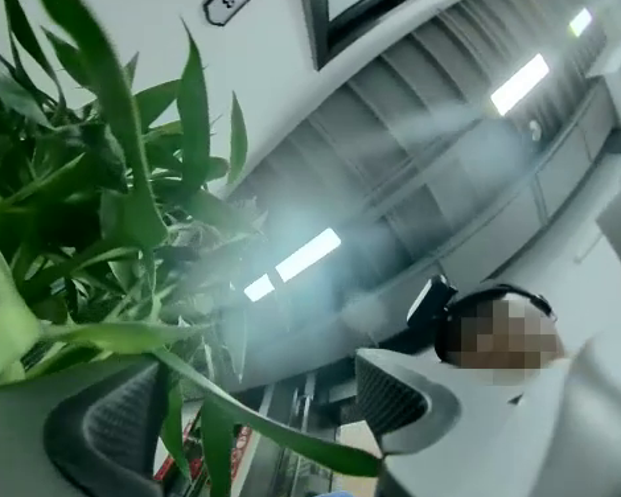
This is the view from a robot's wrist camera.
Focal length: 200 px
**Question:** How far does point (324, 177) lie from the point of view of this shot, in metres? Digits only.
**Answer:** 2.0

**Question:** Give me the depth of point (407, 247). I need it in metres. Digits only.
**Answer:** 2.1

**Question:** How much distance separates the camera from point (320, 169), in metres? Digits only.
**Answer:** 2.0

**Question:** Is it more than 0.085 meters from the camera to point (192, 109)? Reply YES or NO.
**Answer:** YES

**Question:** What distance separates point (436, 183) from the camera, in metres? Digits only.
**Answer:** 1.9

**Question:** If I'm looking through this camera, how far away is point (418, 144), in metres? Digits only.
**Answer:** 1.8

